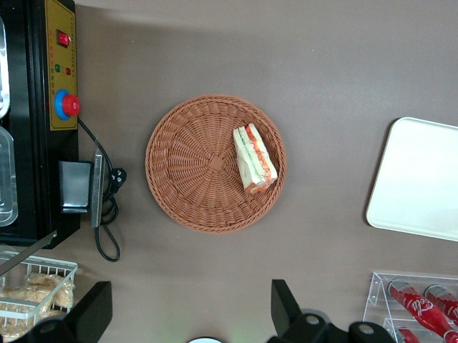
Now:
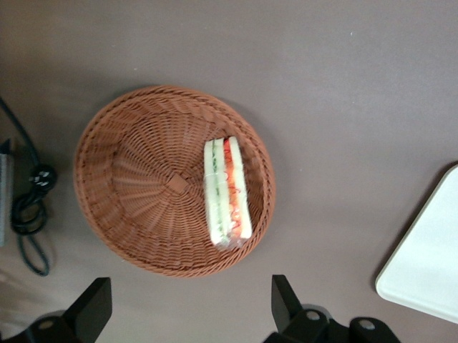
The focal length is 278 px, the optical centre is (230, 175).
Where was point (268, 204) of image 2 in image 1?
[282, 162]
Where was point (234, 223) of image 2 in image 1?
[265, 170]
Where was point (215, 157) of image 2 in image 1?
[242, 137]
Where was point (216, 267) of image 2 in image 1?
[253, 218]
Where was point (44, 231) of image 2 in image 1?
[114, 223]
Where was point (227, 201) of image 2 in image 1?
[257, 159]
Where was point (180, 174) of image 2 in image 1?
[218, 156]
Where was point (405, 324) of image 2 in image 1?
[394, 246]
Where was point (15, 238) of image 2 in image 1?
[93, 231]
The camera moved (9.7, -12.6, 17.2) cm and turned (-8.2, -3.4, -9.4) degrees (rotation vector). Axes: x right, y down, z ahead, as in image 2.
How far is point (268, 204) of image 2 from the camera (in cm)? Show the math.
Match in image 1: (282, 162)
Lens distortion: small
Without the rotation = (282, 162) rotated by (8.2, 3.4, 9.4) degrees = (305, 132)
Disparity in y = 132 - 204 = -72 px
Pixels from centre = 132 - 175 = -43 px
Depth = (focal length * move down - pixels from centre * move ahead) / disparity = (278 * (-12.6) - (-43) * 17.2) / (-72) = (-3502.8 - (-739.6)) / (-72) = -2763.2 / (-72) = 38.4 cm
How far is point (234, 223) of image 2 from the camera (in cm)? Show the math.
Match in image 1: (265, 170)
Lens distortion: small
Without the rotation = (265, 170) rotated by (8.2, 3.4, 9.4) degrees = (286, 137)
Disparity in y = 137 - 223 = -86 px
Pixels from centre = 137 - 175 = -38 px
Depth = (focal length * move down - pixels from centre * move ahead) / disparity = (278 * (-12.6) - (-38) * 17.2) / (-86) = (-3502.8 - (-653.6)) / (-86) = -2849.2 / (-86) = 33.1 cm
